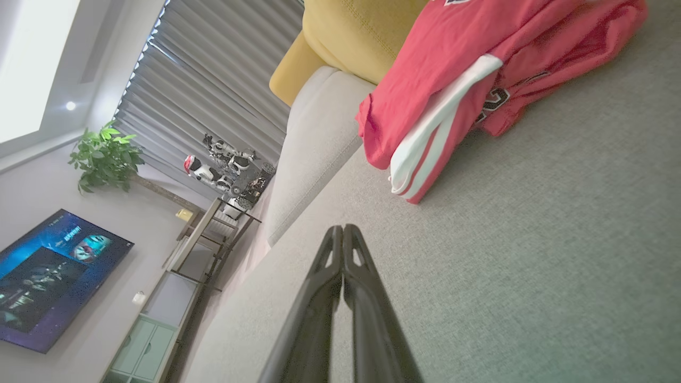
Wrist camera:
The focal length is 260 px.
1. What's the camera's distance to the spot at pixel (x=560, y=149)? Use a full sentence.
Judging by eye, the spot at pixel (x=560, y=149) is 0.17 meters from the camera.
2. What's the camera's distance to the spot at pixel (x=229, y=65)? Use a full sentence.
Judging by eye, the spot at pixel (x=229, y=65) is 3.36 meters from the camera.
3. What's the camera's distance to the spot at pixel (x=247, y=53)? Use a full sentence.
Judging by eye, the spot at pixel (x=247, y=53) is 3.31 meters from the camera.
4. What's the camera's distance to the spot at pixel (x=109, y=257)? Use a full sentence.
Judging by eye, the spot at pixel (x=109, y=257) is 2.46 meters from the camera.
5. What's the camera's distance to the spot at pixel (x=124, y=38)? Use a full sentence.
Judging by eye, the spot at pixel (x=124, y=38) is 3.06 meters from the camera.
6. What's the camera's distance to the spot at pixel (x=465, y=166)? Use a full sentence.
Judging by eye, the spot at pixel (x=465, y=166) is 0.22 meters from the camera.
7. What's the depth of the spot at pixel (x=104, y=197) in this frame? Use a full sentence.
Measured from the camera, the spot at pixel (x=104, y=197) is 2.91 meters away.
